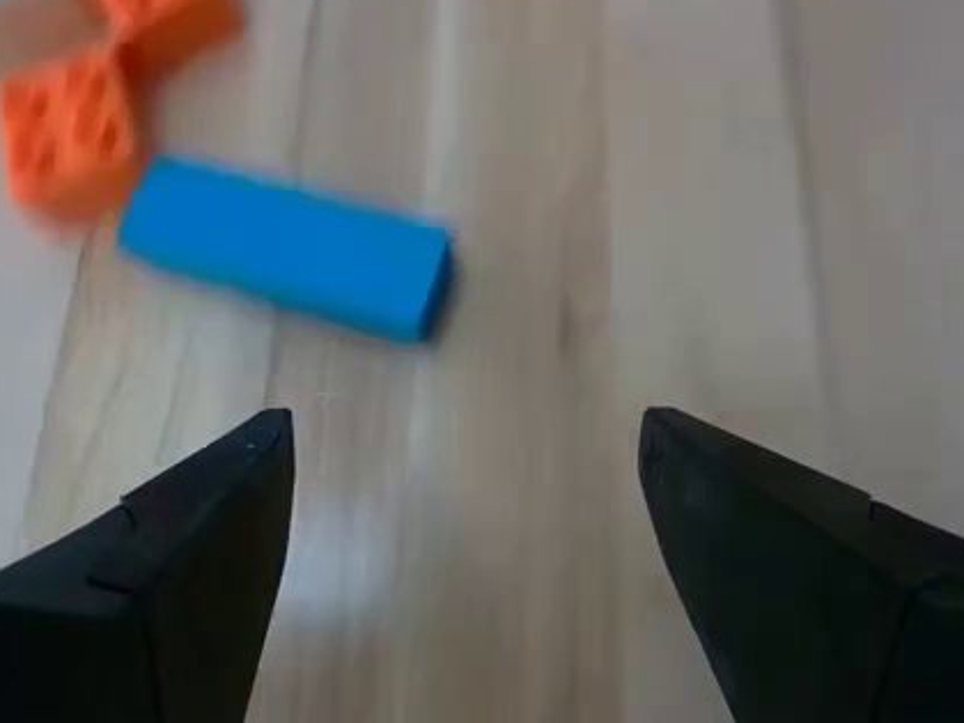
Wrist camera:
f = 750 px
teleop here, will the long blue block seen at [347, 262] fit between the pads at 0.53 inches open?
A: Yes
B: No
B
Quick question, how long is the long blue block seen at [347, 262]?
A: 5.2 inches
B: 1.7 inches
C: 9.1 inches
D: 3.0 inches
D
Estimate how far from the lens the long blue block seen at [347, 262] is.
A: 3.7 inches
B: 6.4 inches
B
